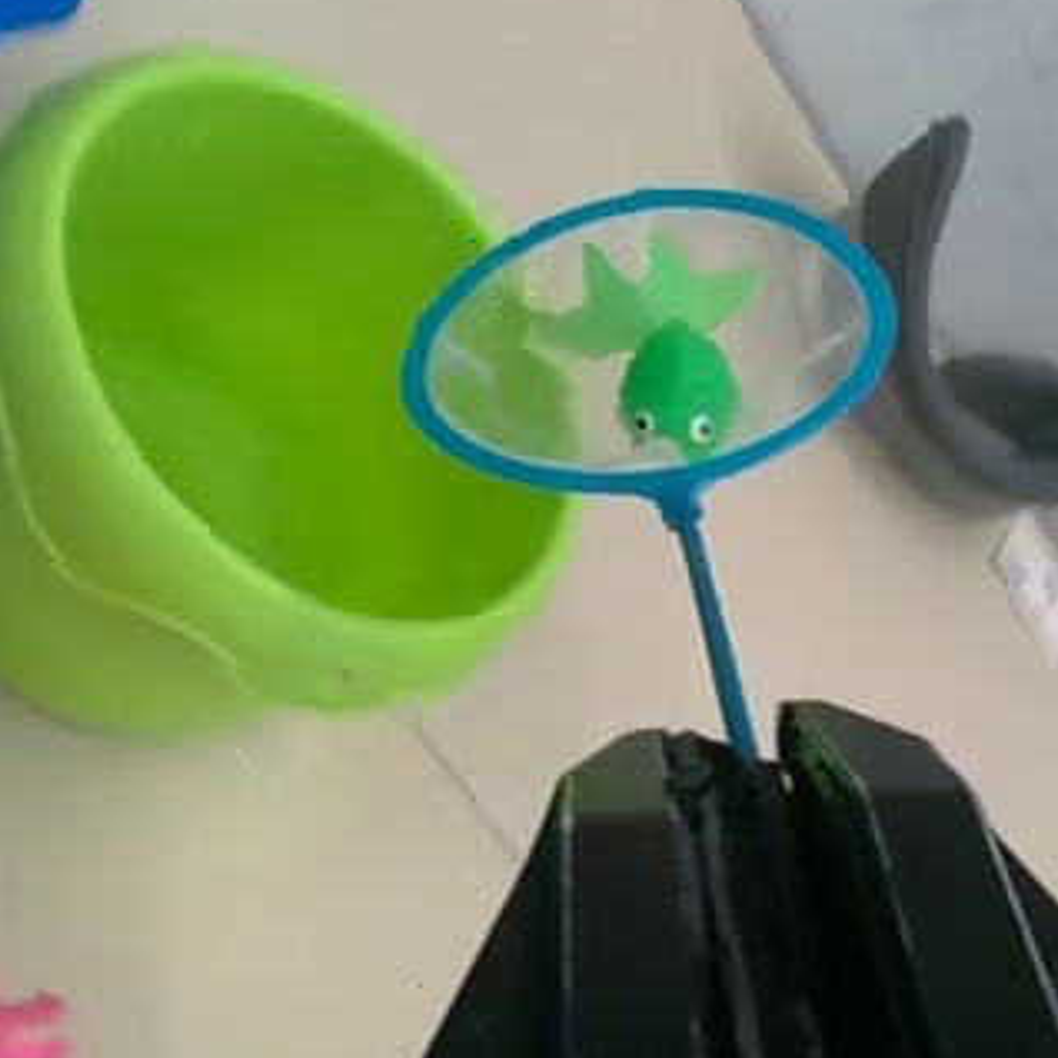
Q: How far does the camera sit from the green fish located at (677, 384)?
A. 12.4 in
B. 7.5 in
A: B. 7.5 in
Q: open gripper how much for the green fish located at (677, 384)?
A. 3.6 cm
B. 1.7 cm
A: B. 1.7 cm
